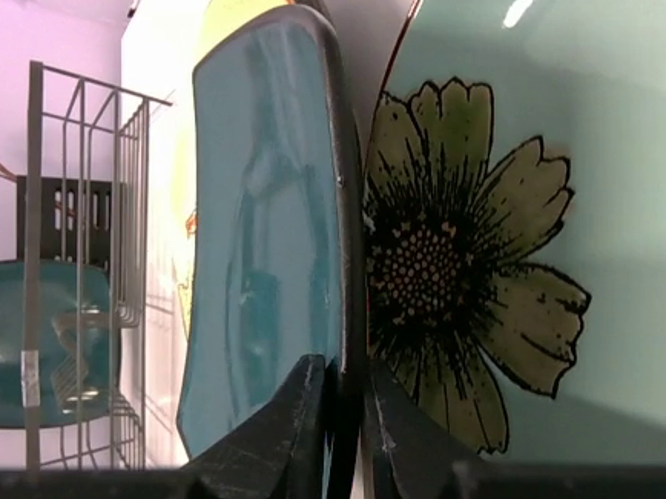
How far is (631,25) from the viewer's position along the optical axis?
11.9cm

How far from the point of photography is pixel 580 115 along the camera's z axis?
0.129m

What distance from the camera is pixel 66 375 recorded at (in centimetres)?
64.5

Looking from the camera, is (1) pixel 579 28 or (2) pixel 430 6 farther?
(2) pixel 430 6

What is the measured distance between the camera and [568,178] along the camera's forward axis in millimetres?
131

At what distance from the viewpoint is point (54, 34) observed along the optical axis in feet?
2.720

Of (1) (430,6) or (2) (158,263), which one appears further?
(2) (158,263)

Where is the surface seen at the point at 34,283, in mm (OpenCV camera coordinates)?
(-232, 26, 471)

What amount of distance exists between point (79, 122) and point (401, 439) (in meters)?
0.719

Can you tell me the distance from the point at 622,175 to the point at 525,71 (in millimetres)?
38

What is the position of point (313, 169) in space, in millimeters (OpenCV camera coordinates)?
(-5, -22, 166)

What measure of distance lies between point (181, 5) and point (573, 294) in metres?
0.498

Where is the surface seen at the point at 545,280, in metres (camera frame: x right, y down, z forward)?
(0.048, 0.007, 0.135)

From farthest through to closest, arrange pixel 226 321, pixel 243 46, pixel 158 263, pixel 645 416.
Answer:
pixel 158 263, pixel 226 321, pixel 243 46, pixel 645 416

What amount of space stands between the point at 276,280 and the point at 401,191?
5.3cm

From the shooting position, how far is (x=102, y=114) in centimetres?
76.1

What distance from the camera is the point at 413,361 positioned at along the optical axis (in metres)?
0.167

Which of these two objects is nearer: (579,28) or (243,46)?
(579,28)

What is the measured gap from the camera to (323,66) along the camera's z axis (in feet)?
0.499

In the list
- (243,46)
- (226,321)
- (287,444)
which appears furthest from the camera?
(226,321)

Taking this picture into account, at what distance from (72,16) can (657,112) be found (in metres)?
0.886

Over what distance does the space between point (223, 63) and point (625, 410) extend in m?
0.183

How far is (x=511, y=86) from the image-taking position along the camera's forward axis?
0.482 feet
